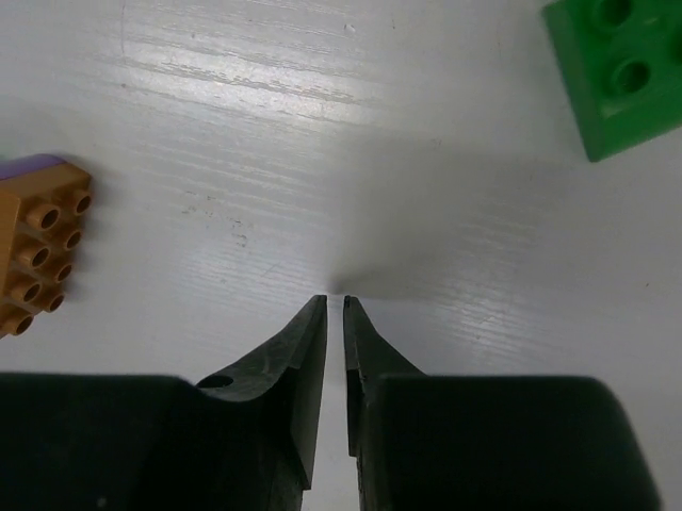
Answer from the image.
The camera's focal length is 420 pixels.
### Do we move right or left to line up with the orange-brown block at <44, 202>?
Left

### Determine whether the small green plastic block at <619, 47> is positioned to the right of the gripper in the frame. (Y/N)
Y

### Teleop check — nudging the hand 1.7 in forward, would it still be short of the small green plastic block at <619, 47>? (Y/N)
N

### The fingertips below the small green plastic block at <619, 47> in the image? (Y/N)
Y

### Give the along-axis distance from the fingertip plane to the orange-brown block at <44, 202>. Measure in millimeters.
15 mm

